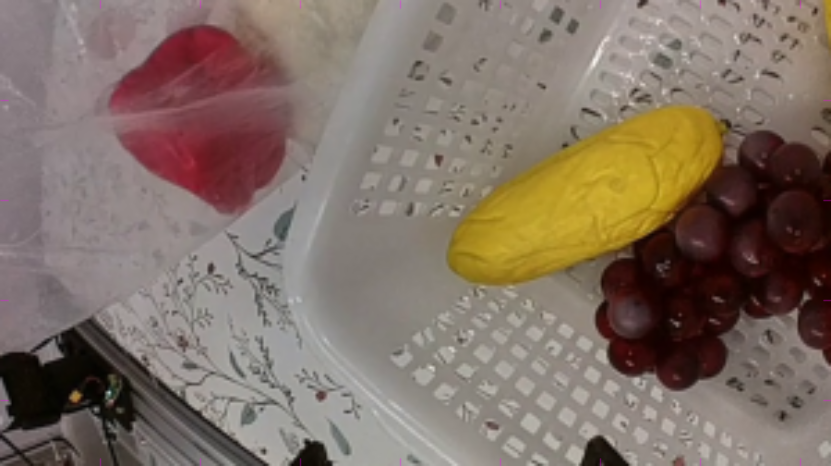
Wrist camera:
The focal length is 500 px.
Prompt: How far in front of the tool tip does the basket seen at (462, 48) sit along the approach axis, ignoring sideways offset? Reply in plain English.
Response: Projected onto the approach axis, the distance from the fingertips to the basket seen at (462, 48) comes to 11.1 cm.

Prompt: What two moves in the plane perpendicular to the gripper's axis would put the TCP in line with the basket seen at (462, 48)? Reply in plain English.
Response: To line the gripper up with the basket seen at (462, 48), it should move 0.4 cm right and 6.6 cm up.

